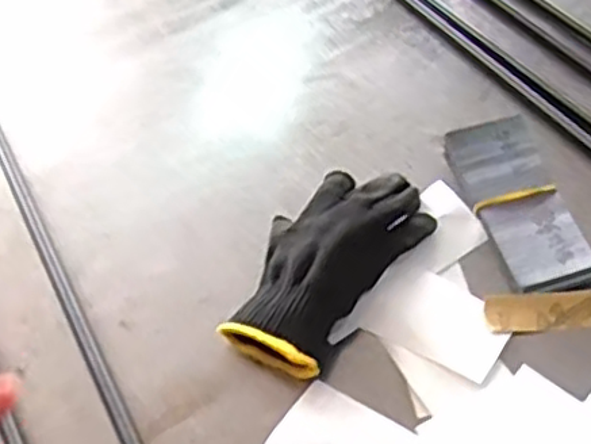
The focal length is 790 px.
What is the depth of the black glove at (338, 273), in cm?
60.1
